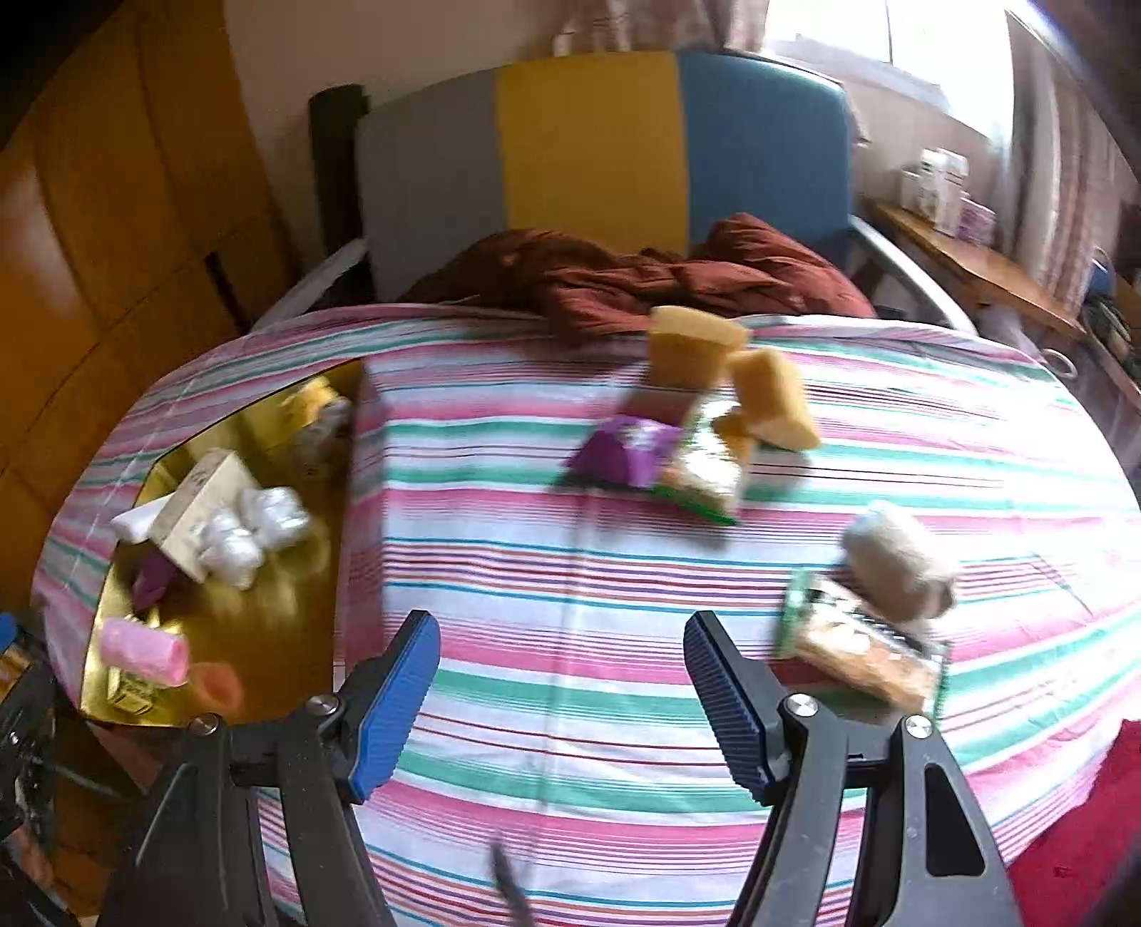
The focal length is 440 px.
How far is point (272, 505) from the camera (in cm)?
24.6
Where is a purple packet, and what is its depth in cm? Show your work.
Position in the image: (627, 452)
Opposite edges: (588, 440), (666, 461)
Apparent size = sqrt((666 - 588)**2 + (461 - 440)**2) = 81 px
True size ~ 4.6 cm
Distance = focal length * true size / apparent size = 440 * 4.6 / 81 = 25.0 cm
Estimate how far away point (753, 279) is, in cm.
33.7
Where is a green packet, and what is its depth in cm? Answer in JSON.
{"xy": [829, 625], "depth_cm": 17.3}
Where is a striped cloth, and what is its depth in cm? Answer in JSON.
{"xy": [560, 738], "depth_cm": 17.5}
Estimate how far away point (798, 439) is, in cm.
24.7
